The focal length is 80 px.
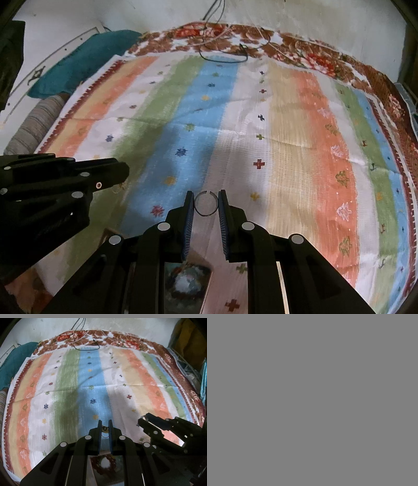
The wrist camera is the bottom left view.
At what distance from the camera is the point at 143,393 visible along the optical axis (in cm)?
33.0

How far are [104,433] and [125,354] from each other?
531 mm

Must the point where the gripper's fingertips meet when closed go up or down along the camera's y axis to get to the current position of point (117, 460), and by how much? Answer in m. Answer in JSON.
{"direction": "down", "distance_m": 0.137}

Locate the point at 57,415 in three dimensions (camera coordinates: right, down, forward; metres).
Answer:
(-0.163, 0.041, 0.235)

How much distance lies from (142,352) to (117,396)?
60.9 cm

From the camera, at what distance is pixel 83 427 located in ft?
0.771

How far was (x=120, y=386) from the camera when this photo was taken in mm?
325

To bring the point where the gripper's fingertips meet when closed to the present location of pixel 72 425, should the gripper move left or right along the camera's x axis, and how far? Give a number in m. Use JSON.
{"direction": "left", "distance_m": 0.101}

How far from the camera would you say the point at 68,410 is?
253mm

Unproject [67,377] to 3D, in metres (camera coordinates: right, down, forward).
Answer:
(-0.168, -0.116, 0.318)

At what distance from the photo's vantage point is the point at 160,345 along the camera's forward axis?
65.3 centimetres

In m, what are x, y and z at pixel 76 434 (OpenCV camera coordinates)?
(-0.087, 0.096, 0.219)

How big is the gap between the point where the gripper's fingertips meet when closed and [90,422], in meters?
0.127

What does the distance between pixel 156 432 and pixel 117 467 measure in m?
0.179

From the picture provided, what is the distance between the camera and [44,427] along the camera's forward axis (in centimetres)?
20.7

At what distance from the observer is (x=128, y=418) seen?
0.871 ft

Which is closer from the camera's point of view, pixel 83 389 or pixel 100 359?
pixel 83 389

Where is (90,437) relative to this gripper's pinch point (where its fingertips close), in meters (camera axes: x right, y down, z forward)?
(-0.015, 0.002, -0.050)

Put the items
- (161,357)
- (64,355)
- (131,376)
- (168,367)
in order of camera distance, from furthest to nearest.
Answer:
(161,357) > (168,367) > (64,355) > (131,376)

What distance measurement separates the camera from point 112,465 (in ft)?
0.606

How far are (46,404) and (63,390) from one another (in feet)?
0.294

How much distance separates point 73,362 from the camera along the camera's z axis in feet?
1.211

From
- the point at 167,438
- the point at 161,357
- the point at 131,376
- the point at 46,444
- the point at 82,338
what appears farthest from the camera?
the point at 161,357

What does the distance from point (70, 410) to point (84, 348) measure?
18.34 inches

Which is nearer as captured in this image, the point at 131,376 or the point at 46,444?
the point at 46,444

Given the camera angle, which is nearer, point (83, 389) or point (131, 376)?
point (83, 389)

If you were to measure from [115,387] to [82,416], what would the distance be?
0.572 ft
